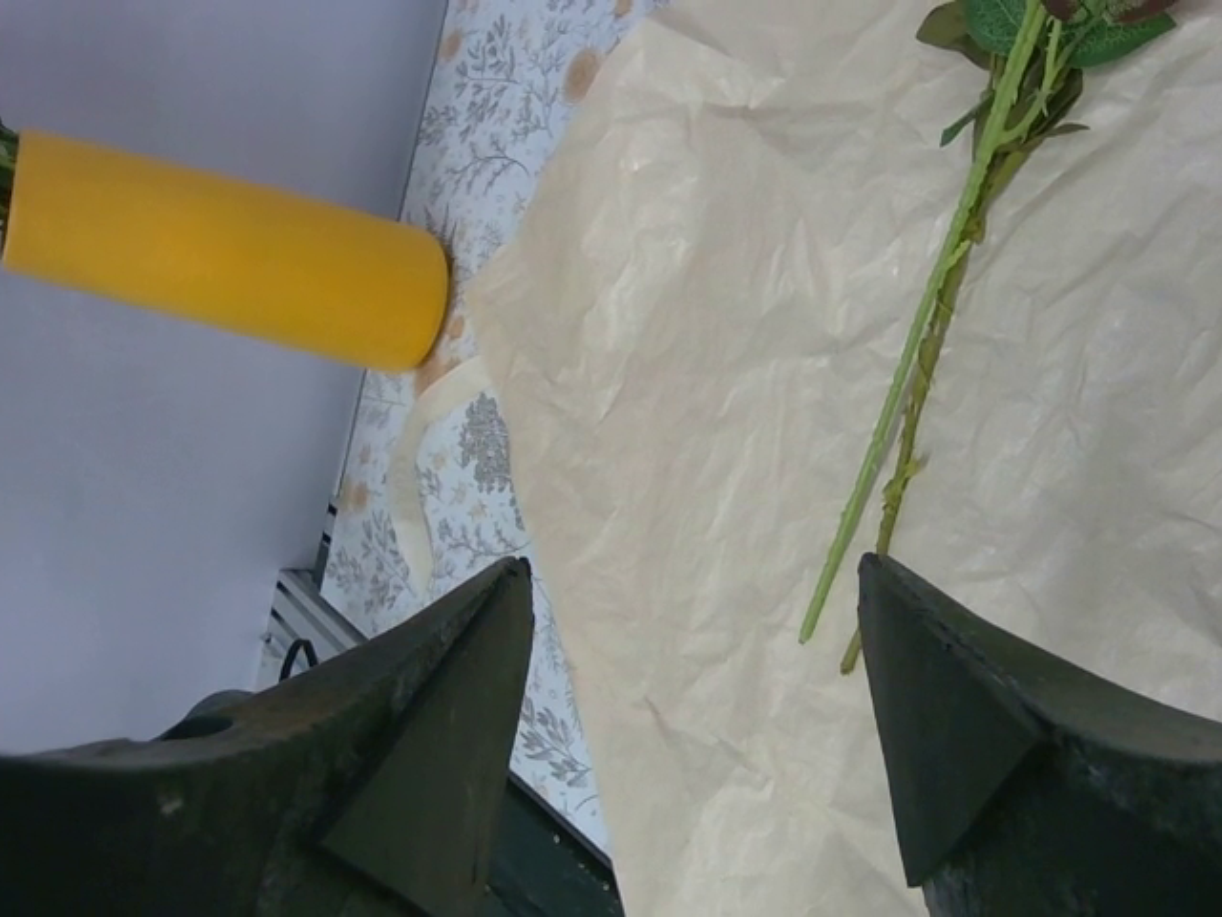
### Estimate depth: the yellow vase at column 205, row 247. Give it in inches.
approx. 22.5in

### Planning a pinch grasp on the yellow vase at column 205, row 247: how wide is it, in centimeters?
approx. 10.6cm

